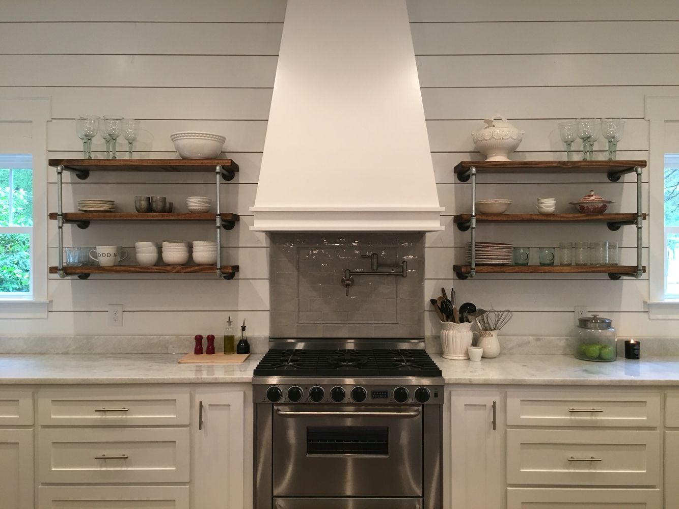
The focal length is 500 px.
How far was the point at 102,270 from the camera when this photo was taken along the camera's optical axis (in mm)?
2697

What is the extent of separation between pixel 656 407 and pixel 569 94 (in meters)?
1.78

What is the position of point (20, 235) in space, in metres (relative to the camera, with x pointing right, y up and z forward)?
(-1.97, 0.12, 3.07)

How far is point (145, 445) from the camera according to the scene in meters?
2.35

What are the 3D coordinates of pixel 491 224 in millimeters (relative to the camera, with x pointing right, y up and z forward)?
(895, 178, 2920)

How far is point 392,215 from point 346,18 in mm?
1068

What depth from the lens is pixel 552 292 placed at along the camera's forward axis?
2940 millimetres

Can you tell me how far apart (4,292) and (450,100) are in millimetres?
2933

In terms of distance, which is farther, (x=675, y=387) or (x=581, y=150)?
(x=581, y=150)

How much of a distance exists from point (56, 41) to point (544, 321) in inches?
131

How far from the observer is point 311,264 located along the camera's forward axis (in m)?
2.90

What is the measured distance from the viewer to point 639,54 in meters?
2.93

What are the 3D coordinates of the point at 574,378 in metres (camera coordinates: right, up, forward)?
(1.10, -0.58, 2.33)

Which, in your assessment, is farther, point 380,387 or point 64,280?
point 64,280

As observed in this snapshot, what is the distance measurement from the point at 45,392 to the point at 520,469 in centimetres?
228

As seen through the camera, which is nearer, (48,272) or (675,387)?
(675,387)

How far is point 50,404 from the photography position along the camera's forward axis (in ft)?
7.69

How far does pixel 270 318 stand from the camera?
2916mm

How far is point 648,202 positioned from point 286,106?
217 cm

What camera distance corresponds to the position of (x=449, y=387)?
7.73 feet

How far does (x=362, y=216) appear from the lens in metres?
2.40
